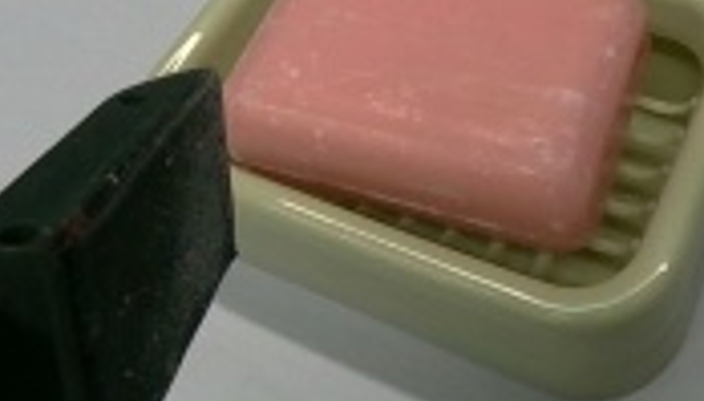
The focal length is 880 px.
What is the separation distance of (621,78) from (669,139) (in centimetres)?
2.6

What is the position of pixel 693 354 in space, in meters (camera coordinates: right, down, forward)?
(0.067, 0.030, 0.169)

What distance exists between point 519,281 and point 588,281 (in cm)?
1.5

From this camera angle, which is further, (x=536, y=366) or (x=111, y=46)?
(x=111, y=46)

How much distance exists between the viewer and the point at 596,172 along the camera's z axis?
154 mm

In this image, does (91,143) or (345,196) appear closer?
(91,143)

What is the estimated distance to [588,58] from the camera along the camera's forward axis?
156 millimetres

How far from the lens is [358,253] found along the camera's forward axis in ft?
0.55

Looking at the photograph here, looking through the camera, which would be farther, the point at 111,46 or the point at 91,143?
the point at 111,46

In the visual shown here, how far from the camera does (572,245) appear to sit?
0.16 meters

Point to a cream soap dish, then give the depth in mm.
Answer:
(519, 313), 153 mm

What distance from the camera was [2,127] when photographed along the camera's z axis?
0.25 metres

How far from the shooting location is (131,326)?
80mm

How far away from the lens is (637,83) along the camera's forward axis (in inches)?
6.66

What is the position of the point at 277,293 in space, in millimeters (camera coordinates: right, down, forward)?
(-15, 20, 202)

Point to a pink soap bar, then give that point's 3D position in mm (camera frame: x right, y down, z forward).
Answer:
(438, 91), at (16, -20, 161)

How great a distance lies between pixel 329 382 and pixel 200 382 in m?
0.03

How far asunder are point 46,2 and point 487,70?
16.6cm

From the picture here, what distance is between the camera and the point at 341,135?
0.17m
